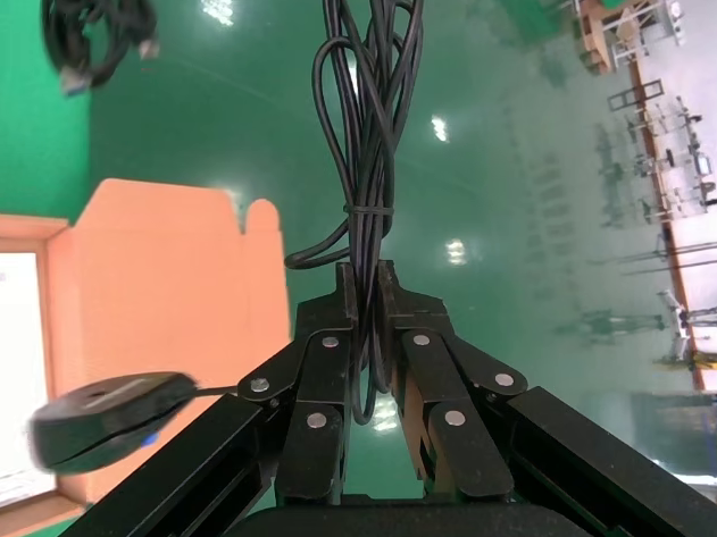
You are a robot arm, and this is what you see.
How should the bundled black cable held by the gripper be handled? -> It should be gripped gently around the bundle, without sharply bending or pinching the cable.
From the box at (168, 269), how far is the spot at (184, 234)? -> I get 4 cm.
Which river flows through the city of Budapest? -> The Danube flows through Budapest.
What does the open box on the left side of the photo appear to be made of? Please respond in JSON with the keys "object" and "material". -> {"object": "open box", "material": "cardboard"}
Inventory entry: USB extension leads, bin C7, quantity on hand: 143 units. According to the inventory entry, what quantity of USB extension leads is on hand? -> The inventory entry lists 143 units on hand.
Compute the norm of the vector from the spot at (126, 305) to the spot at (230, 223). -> ~14 cm
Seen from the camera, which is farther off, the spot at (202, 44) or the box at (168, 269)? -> The spot at (202, 44) is deeper.
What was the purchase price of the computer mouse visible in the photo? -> The purchase price of the mouse cannot be determined from the photo.
